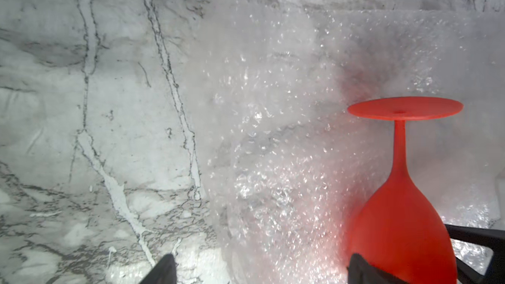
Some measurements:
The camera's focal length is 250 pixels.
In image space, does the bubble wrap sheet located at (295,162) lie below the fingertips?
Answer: no
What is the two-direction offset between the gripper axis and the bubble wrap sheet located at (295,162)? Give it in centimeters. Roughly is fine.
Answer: 3cm right; 3cm down
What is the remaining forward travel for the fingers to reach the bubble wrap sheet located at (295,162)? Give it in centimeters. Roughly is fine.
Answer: 11cm
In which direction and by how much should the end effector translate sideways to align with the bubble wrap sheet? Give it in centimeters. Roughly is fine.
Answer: 3cm right
